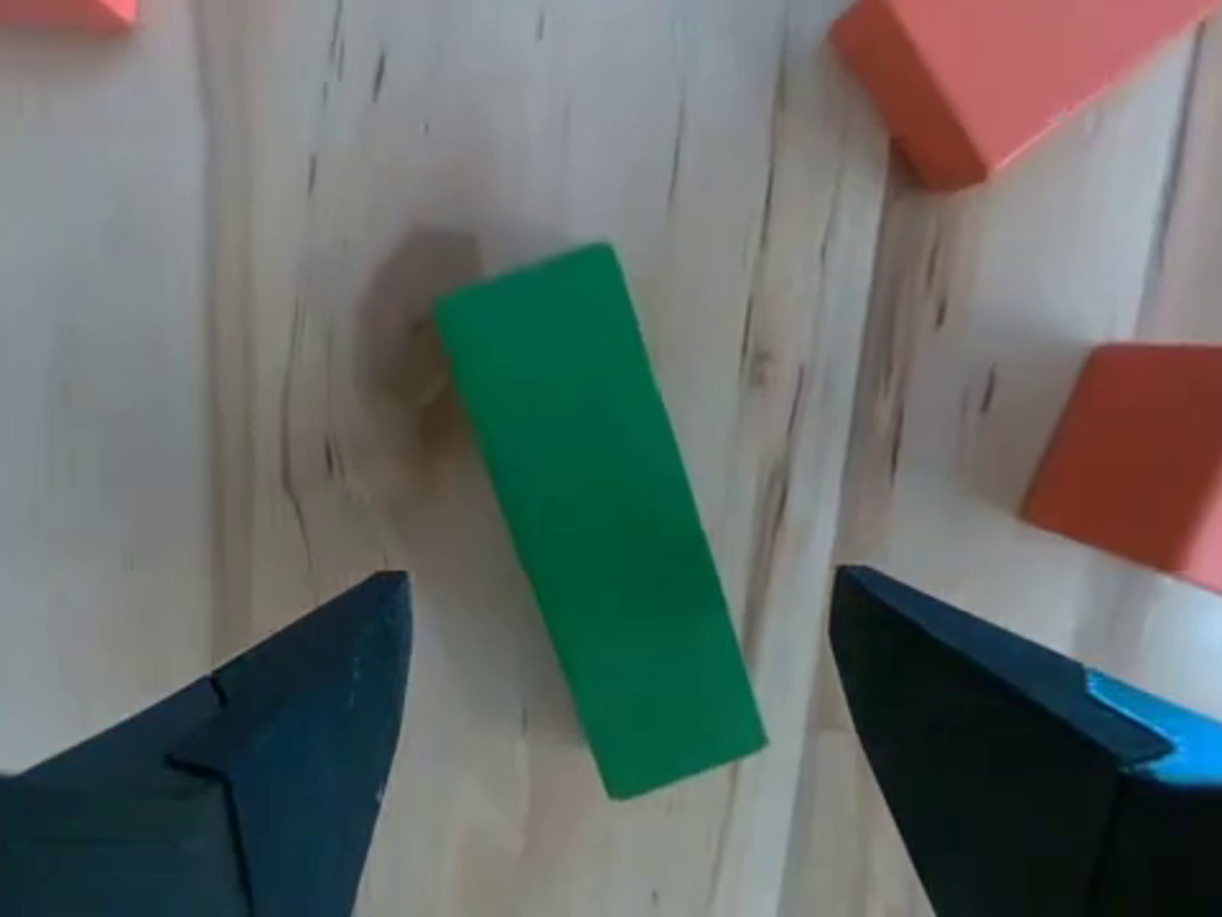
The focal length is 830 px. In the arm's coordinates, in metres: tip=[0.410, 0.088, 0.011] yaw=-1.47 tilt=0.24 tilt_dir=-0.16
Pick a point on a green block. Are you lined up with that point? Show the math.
Green block: pixel (596, 587)
Spot straight below the gripper: (628, 586)
Offset right in the picture ≈ -0.004 m
Offset up in the picture ≈ 0.000 m
Picture right, in the arm's axes = (cos(yaw), sin(yaw)) = (cos(-1.47), sin(-1.47)) = (0.101, -0.995)
Picture up, in the arm's axes = (-sin(yaw), cos(yaw)) = (0.995, 0.101)
Move = offset right × picture right + offset up × picture up = -0.004 × (0.101, -0.995) + 0.000 × (0.995, 0.101) = (0.000, 0.004) m
Goal = tip + move = (0.410, 0.088) + (0.000, 0.004) = (0.410, 0.092) m
Length of the move = √(0.000² + 0.004²) = 0.004 m
Lined up (within 0.02 m)? 0.004 < 0.02, so yes
